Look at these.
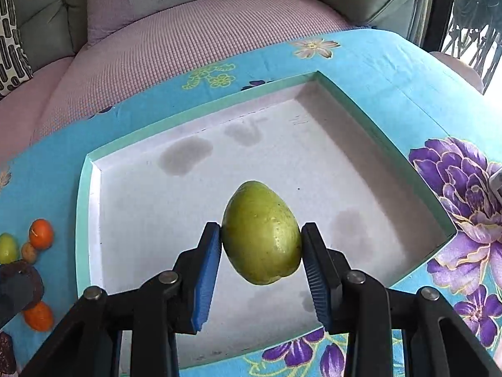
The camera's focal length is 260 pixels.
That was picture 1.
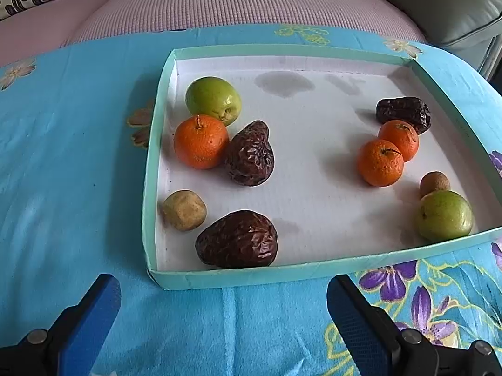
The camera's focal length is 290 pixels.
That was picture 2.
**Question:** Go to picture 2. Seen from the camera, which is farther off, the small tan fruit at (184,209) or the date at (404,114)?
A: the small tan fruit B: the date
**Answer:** B

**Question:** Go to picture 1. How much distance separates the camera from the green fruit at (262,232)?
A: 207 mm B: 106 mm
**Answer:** B

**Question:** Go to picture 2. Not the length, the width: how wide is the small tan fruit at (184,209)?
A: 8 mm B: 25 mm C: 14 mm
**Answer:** B

